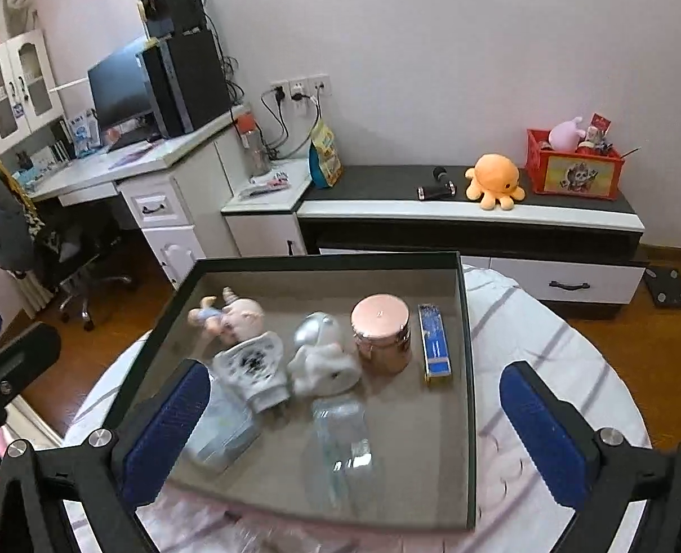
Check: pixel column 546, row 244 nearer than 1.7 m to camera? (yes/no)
yes

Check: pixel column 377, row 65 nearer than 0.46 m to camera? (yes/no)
no

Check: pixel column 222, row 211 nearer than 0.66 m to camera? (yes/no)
no

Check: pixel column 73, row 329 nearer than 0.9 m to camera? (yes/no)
no

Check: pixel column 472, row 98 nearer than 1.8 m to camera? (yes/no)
yes

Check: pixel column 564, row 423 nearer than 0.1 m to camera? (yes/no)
yes

